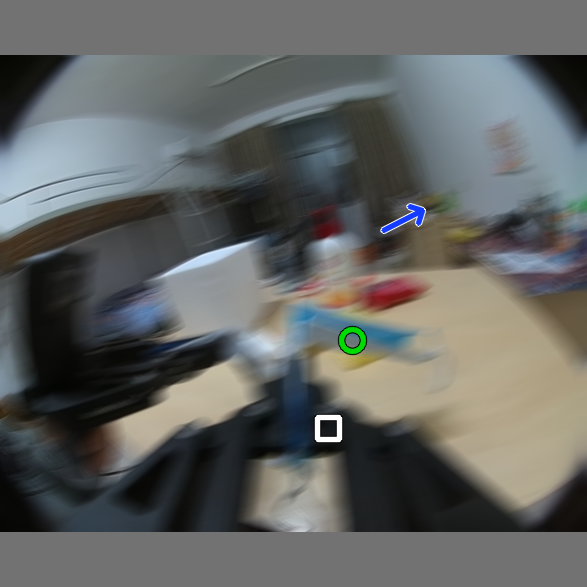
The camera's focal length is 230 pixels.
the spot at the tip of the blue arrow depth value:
2.2 m
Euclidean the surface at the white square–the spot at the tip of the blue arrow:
2.9 m
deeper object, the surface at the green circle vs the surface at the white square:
The surface at the green circle
